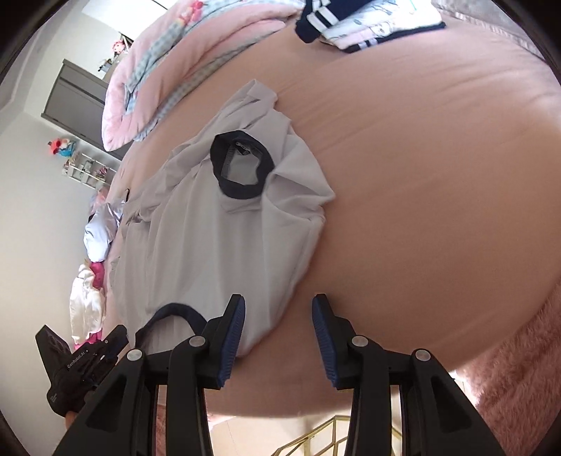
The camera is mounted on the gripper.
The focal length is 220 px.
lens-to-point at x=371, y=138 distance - 13.0 centimetres
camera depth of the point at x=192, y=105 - 46.3 centimetres
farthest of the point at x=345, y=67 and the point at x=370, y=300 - The point at x=345, y=67
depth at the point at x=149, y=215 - 27.3 centimetres
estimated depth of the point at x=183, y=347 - 6.7 centimetres
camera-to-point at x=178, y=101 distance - 63.7 centimetres
